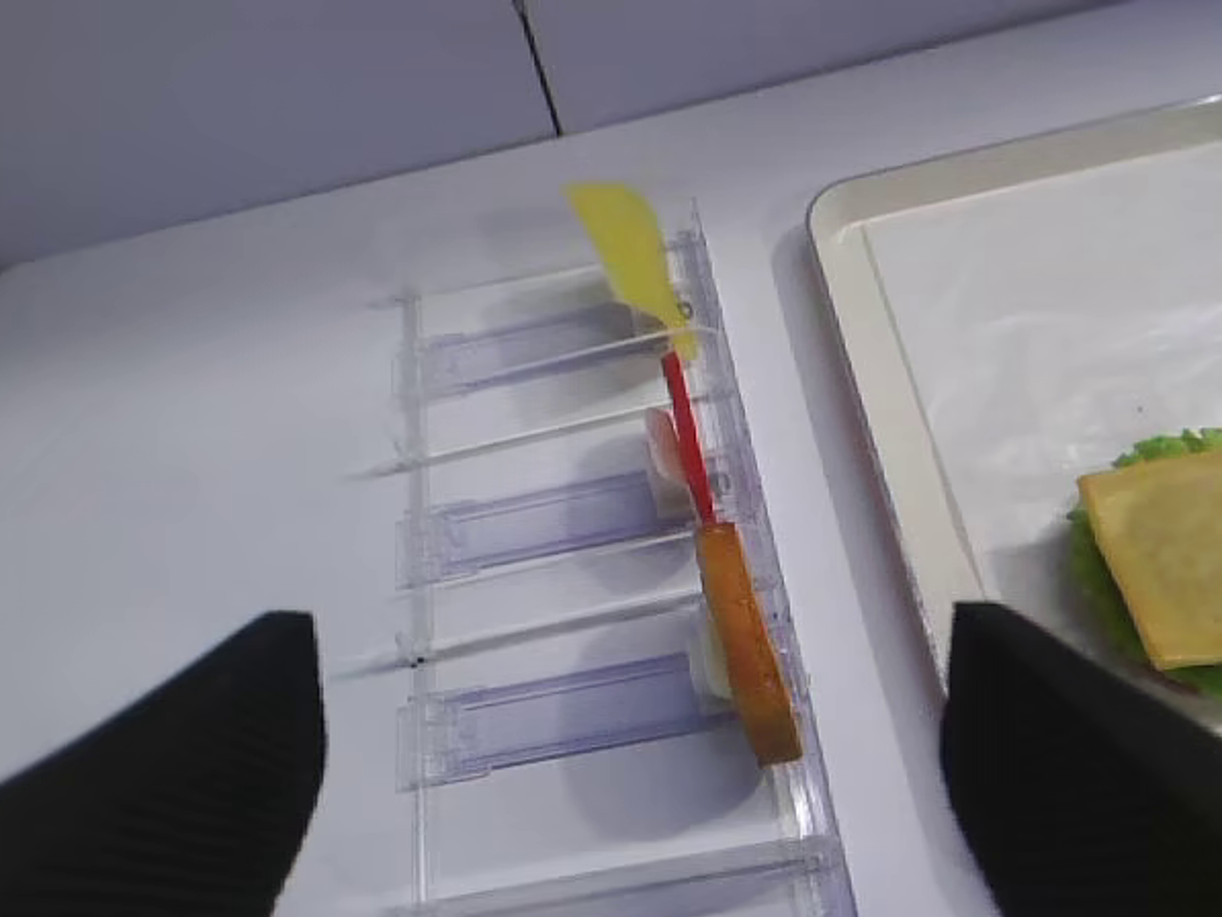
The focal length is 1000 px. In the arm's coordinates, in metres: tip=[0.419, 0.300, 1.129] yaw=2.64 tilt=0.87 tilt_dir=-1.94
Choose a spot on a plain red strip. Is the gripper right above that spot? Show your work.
Plain red strip: pixel (686, 424)
Where the gripper would land: (753, 890)
Gap right in the picture ~ -0.014 m
Gap up in the picture ~ 0.185 m
Picture right, in the arm's axes = (cos(yaw), sin(yaw)) = (cos(2.64), sin(2.64)) = (-0.877, 0.481)
Picture up, in the arm's axes = (-sin(yaw), cos(yaw)) = (-0.481, -0.877)
Move = gap right * picture right + gap up * picture up = -0.014 * (-0.877, 0.481) + 0.185 * (-0.481, -0.877) = (-0.077, -0.169) m
Goal = tip + move = (0.419, 0.300) + (-0.077, -0.169) = (0.342, 0.131) m
Distance to move = sqrt((-0.077)**2 + (-0.169)**2) = 0.186 m
Lined up (within 0.02 m)? 0.186 >= 0.02, so no
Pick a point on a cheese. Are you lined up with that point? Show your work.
Cheese: pixel (1186, 527)
Where the gripper would land: (753, 890)
Gap right in the picture ~ 0.180 m
Gap up in the picture ~ 0.123 m
Picture right, in the arm's axes = (cos(yaw), sin(yaw)) = (cos(2.64), sin(2.64)) = (-0.877, 0.481)
Picture up, in the arm's axes = (-sin(yaw), cos(yaw)) = (-0.481, -0.877)
Move = gap right * picture right + gap up * picture up = 0.180 * (-0.877, 0.481) + 0.123 * (-0.481, -0.877) = (-0.217, -0.021) m
Goal = tip + move = (0.419, 0.300) + (-0.217, -0.021) = (0.202, 0.279) m
Distance to move = sqrt((-0.217)**2 + (-0.021)**2) = 0.218 m
Lined up (within 0.02 m)? 0.218 >= 0.02, so no
